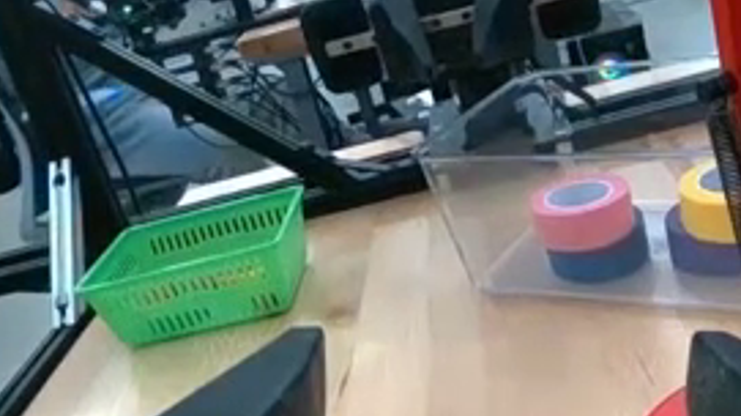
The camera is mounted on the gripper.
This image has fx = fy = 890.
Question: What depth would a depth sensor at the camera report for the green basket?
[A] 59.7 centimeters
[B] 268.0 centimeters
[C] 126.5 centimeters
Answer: A

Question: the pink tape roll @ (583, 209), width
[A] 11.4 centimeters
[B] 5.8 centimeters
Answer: B

